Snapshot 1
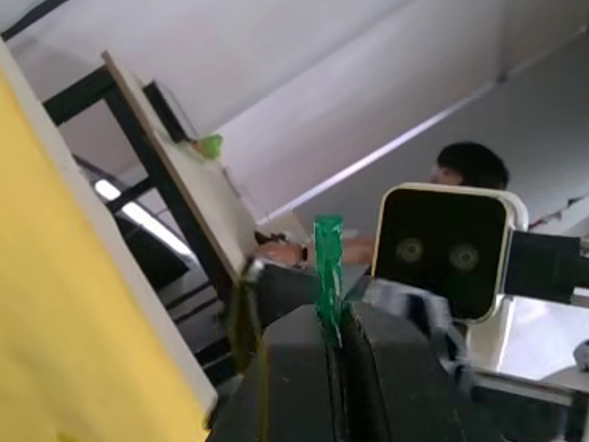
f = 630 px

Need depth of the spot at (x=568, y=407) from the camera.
17.2 cm.

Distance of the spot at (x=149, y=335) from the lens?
60.2 cm.

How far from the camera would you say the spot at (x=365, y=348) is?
7.8 cm.

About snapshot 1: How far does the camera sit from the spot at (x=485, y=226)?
21.5 cm.

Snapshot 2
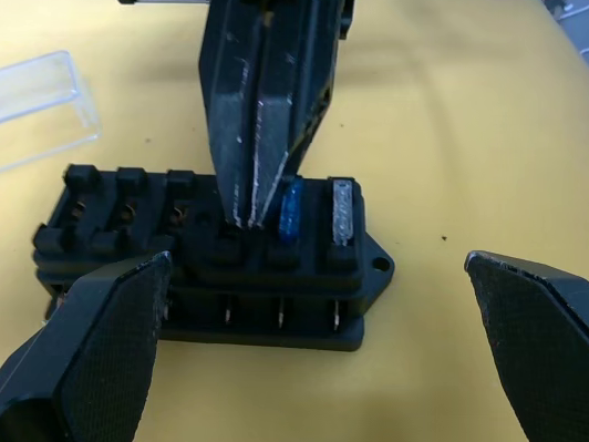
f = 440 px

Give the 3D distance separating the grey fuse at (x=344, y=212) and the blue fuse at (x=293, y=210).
1.4 cm.

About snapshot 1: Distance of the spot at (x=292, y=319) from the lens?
8.7 cm.

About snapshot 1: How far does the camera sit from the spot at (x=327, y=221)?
9.4 cm.

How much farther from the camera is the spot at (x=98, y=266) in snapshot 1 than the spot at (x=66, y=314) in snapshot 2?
52.6 cm.

